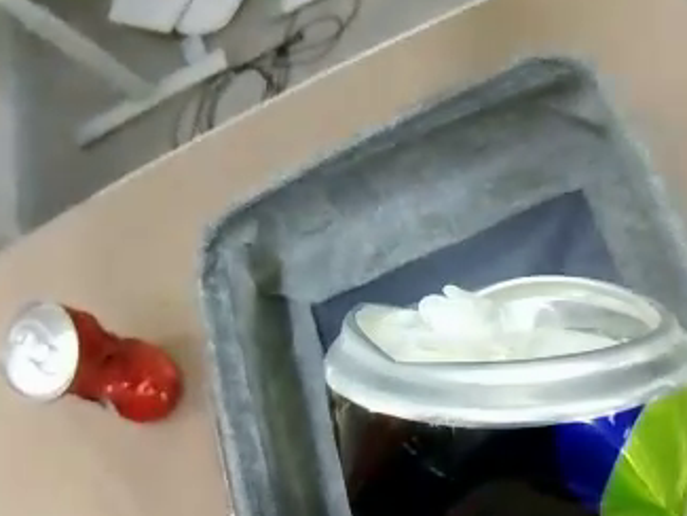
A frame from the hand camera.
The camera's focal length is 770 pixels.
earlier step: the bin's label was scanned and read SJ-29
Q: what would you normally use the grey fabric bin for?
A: it's for holding and storing loose items.
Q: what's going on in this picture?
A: a crushed red can lies on a tan table next to a grey fabric bin, with a dark container with a silvery rim, blue and green on its side, close to the camera.
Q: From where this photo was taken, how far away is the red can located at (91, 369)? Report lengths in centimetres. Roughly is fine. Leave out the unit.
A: 39
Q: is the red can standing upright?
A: no, it's on its side
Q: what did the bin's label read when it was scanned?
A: SJ-29
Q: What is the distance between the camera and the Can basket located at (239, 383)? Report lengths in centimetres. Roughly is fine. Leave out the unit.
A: 37
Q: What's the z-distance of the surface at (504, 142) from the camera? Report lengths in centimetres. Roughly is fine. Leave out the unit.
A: 37
